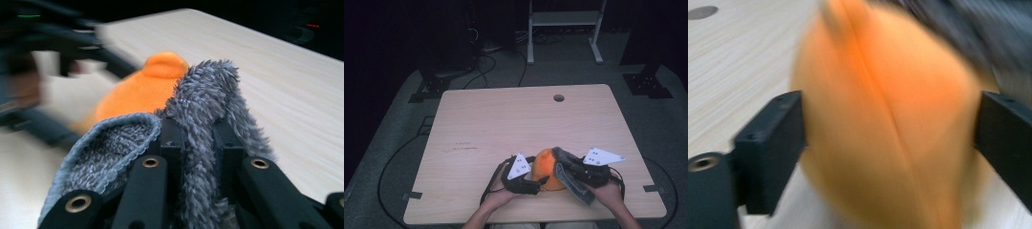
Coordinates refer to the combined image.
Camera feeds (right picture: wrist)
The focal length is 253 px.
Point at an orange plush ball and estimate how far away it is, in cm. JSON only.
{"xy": [883, 124], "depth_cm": 8.1}
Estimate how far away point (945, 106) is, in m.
0.085
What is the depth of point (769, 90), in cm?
25.0
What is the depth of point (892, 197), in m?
0.082
